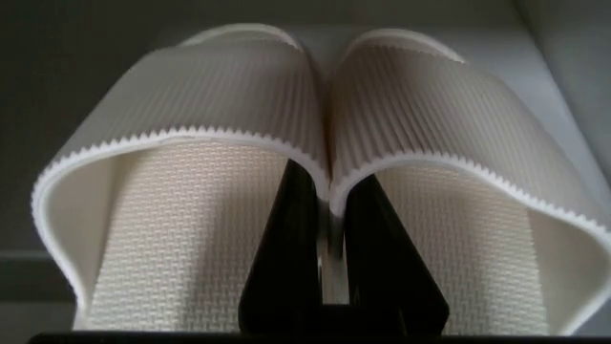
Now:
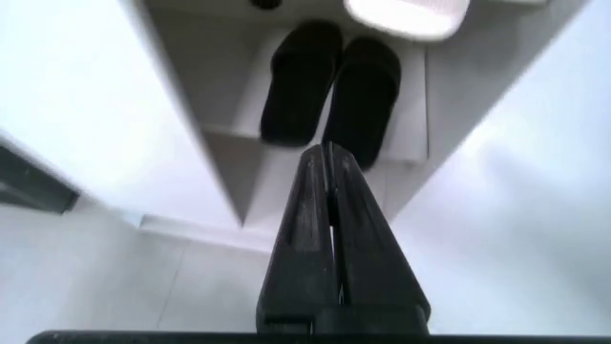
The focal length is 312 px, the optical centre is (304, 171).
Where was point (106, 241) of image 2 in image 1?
out of view
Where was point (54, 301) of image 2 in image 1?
out of view
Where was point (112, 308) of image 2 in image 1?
out of view
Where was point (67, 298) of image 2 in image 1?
out of view
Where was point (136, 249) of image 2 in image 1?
out of view
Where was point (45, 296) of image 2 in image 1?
out of view
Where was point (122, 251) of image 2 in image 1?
out of view
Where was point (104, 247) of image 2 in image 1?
out of view
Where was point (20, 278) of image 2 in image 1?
out of view
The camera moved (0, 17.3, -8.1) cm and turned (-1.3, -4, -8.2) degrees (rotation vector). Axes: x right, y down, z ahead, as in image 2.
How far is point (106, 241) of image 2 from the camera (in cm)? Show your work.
Same point in image 1: out of view, so can't triangulate
Estimated depth ≈ 77.6 cm
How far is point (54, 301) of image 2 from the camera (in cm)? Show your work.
Same point in image 1: out of view, so can't triangulate
Estimated depth ≈ 70.6 cm
